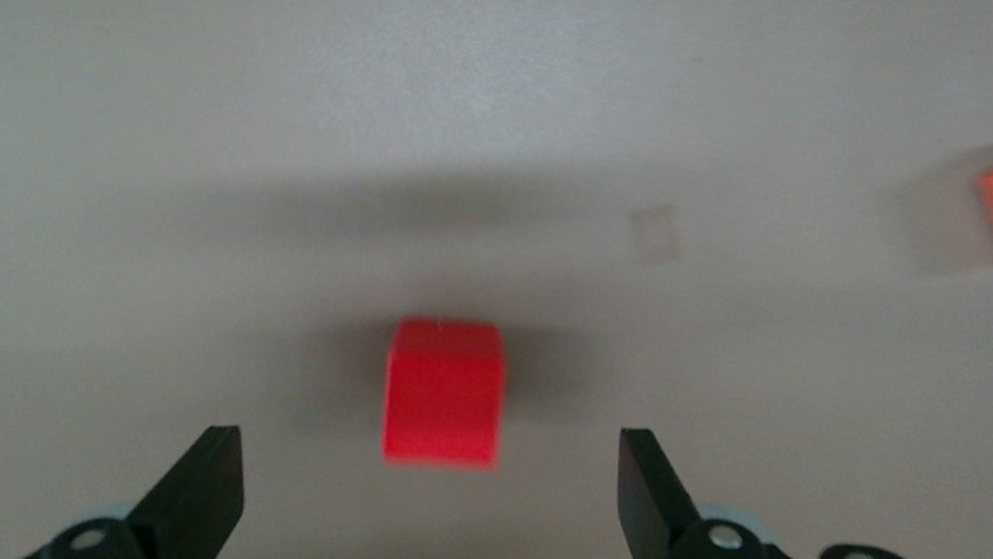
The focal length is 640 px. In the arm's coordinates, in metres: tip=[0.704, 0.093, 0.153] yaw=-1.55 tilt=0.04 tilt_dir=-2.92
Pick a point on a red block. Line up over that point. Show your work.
Red block: at (443, 363)
Going straight down, the gripper lands at: (449, 284)
Gap right in the image ≈ -0.001 m
Gap up in the image ≈ -0.020 m
Image right, in the arm's axes = (cos(yaw), sin(yaw)) = (cos(-1.55), sin(-1.55)) = (0.021, -1.000)
Image up, in the arm's axes = (-sin(yaw), cos(yaw)) = (1.000, 0.021)
Move = gap right × image right + gap up × image up = -0.001 × (0.021, -1.000) + (-0.020) × (1.000, 0.021) = (-0.020, 0.001) m
Goal = tip + move = (0.704, 0.093) + (-0.020, 0.001) = (0.684, 0.094) m
Length of the move = √((-0.020)² + 0.001²) = 0.02002 m
Lined up before moving (within 0.02 m)? 0.02002 ≥ 0.02, so no
